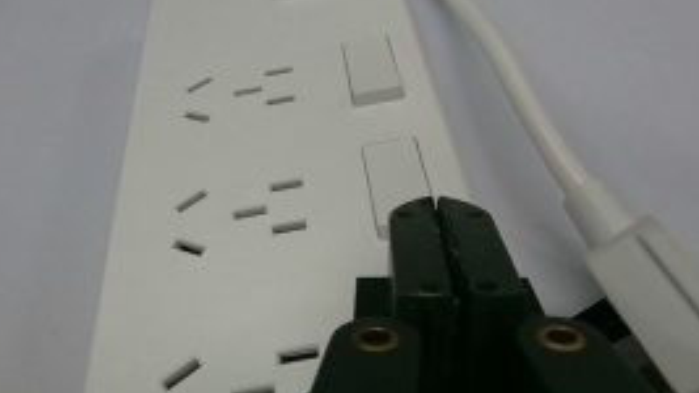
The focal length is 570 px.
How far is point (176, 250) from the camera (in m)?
0.13
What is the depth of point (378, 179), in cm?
13.5
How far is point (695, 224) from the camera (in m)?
0.15
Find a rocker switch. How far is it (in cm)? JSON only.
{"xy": [396, 182], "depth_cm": 13.4}
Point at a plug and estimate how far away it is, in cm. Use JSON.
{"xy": [681, 320], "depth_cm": 9.9}
